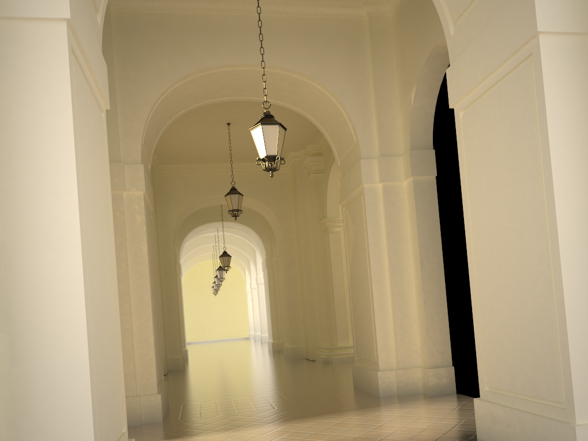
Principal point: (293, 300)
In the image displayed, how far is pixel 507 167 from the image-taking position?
460 centimetres

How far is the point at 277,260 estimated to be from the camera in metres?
21.2

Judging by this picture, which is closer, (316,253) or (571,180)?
(571,180)

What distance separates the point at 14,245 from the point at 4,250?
0.07 meters

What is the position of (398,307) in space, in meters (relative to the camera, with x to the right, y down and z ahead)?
(1.74, 0.11, 8.40)

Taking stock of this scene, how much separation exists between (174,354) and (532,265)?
13263 mm

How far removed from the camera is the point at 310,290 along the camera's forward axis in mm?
15926

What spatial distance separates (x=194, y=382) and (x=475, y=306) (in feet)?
28.3

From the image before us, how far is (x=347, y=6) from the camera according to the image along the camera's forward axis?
8.46m

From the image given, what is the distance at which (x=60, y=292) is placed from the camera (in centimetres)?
334

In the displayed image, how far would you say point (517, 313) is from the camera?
462 cm

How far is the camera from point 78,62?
3774 millimetres

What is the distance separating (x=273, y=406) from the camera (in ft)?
27.0

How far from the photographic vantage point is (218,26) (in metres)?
8.17

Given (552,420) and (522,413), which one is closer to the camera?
(552,420)

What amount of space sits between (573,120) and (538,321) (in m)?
1.67

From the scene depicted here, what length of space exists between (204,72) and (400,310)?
5.10m

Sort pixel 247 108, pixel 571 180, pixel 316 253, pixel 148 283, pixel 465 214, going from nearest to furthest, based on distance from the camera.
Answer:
pixel 571 180, pixel 465 214, pixel 148 283, pixel 247 108, pixel 316 253

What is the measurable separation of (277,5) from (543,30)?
5499 millimetres

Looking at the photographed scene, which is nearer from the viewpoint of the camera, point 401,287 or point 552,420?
point 552,420

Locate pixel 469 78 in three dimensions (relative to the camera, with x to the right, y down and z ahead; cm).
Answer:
(176, -223, 505)

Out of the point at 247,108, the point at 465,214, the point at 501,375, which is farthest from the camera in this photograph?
the point at 247,108

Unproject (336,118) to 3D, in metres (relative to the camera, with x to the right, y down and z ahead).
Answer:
(0.76, -3.26, 9.01)
